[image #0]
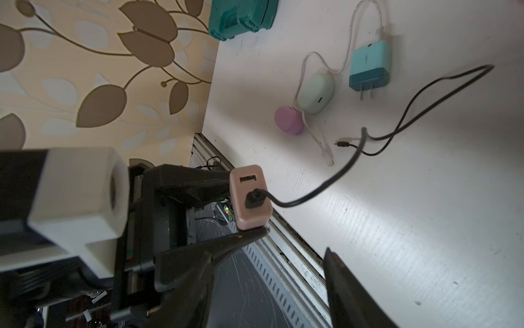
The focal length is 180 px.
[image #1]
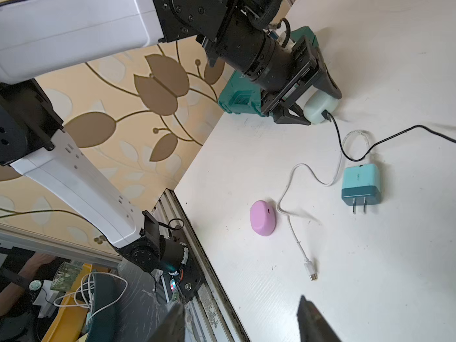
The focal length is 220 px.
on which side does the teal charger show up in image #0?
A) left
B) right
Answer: B)
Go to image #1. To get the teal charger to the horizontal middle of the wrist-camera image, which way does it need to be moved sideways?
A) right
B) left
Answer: B)
